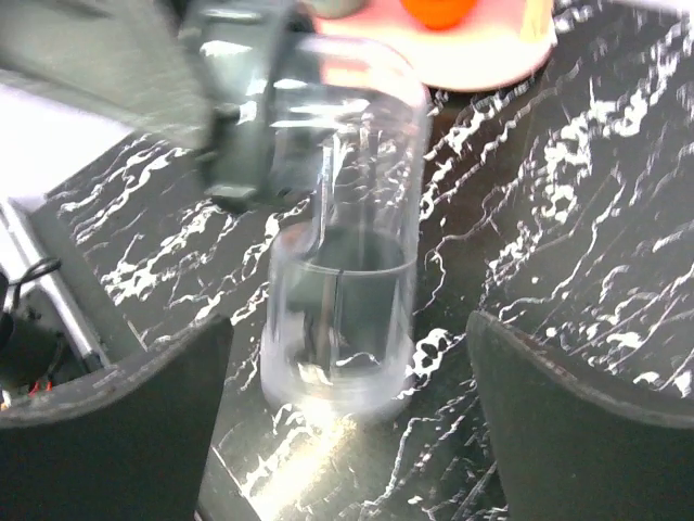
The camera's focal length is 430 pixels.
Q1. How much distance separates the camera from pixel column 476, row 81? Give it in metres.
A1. That's 0.483 m.

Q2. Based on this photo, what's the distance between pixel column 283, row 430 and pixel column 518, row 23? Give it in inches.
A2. Just about 20.6 in.

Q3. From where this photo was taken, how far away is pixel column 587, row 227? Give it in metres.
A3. About 0.379 m from the camera.

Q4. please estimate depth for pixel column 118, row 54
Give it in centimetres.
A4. Close to 9.7 cm.

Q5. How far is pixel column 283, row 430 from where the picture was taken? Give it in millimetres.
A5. Looks like 342 mm.

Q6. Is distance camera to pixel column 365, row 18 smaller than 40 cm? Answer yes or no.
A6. no

